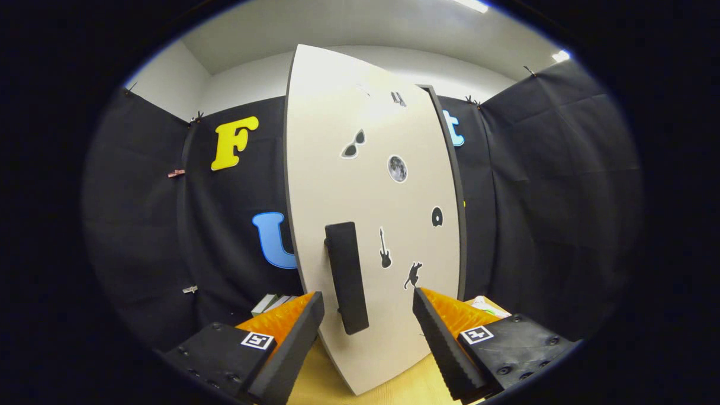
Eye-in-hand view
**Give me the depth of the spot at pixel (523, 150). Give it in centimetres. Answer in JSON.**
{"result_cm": 73.1}

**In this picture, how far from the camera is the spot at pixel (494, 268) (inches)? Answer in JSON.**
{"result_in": 37.4}

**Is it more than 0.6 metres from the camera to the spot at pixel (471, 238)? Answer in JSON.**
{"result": true}

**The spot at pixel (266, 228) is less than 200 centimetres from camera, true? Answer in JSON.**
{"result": true}

